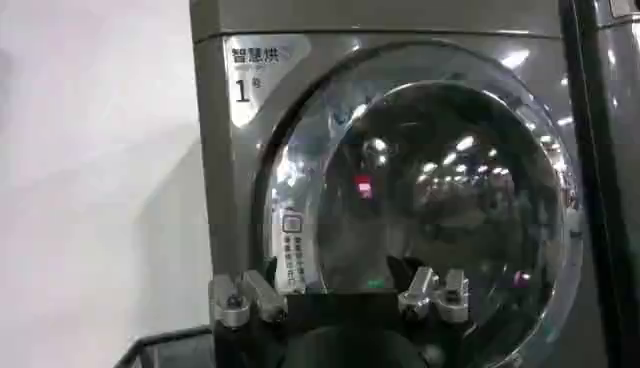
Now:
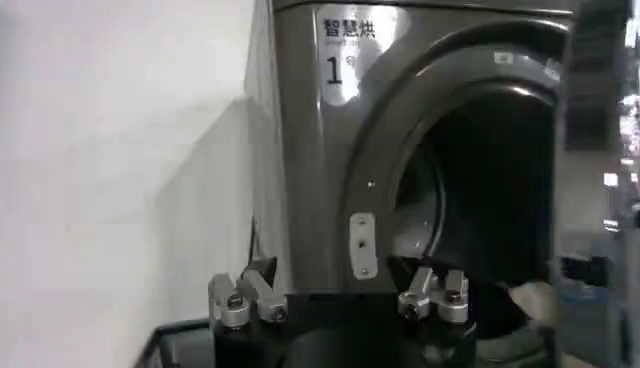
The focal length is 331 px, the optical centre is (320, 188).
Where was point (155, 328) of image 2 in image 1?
[136, 340]
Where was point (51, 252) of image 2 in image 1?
[38, 271]
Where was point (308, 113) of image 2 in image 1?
[221, 129]
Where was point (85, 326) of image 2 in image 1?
[69, 341]
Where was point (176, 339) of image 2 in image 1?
[160, 349]
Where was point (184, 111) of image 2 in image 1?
[163, 134]
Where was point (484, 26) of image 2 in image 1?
[382, 45]
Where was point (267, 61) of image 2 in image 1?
[193, 86]
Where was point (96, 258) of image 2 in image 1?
[80, 275]
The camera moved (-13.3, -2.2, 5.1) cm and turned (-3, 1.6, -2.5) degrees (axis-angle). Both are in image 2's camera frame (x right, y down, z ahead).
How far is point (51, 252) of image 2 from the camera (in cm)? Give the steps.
Match in image 1: (38, 271)
Lens distortion: small
Without the rotation = (38, 271) rotated by (3, -1.6, 2.5) degrees = (22, 242)
Shift in x = 22 - 51 = -29 px
Pixels from centre = 22 - 320 = -298 px
Depth = (focal length * move right - pixels from centre * move ahead) / shift = (331 * (-13.3) - (-298) * 5.1) / (-29) = (-4402.3 - (-1519.8)) / (-29) = -2882.5 / (-29) = 99.4 cm
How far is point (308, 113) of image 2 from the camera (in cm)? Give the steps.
Match in image 1: (221, 129)
Lens distortion: small
Without the rotation = (221, 129) rotated by (3, -1.6, 2.5) degrees = (213, 106)
Shift in x = 213 - 308 = -95 px
Pixels from centre = 213 - 320 = -107 px
Depth = (focal length * move right - pixels from centre * move ahead) / shift = (331 * (-13.3) - (-107) * 5.1) / (-95) = (-4402.3 - (-545.7)) / (-95) = -3856.6 / (-95) = 40.6 cm
